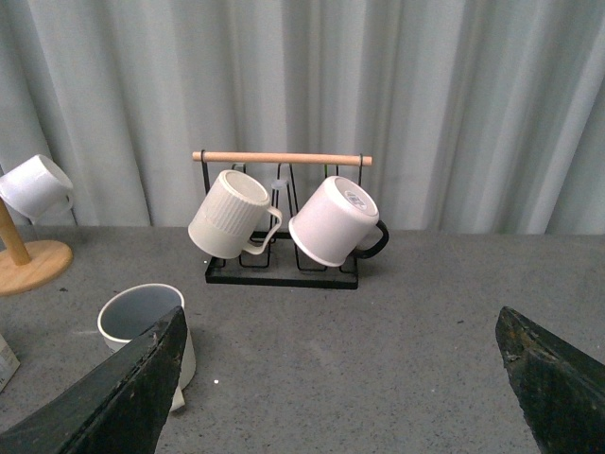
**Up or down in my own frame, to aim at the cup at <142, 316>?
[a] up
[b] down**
b

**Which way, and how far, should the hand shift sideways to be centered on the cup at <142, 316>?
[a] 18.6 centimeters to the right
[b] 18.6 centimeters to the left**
b

